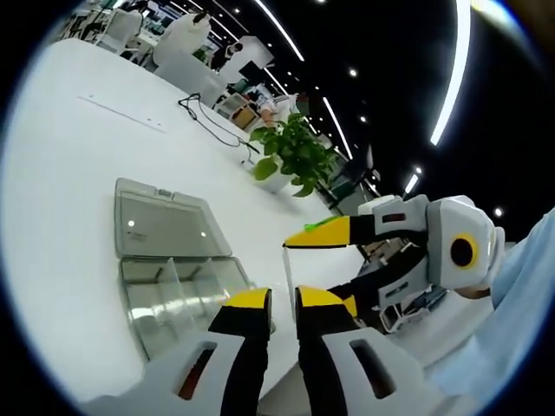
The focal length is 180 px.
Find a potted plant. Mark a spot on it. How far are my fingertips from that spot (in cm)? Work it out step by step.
Where the fingertips would meet: at (287, 292), depth ≈ 11.6 cm
Potted plant: at (293, 151), depth ≈ 61.1 cm
Forward = object depth - fingertip depth = 61.1 - 11.6 = 49.5 cm
Right of the fingertips ≈ 3.6 cm
Down from the fingertips ≈ -25.1 cm
Total distance = √(forward² + right² + down²) = √(49.5² + 3.6² + (-25.1)²) = 55.6 cm
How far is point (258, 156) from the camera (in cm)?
98.1
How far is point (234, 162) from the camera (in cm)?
63.1
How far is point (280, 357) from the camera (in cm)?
20.6
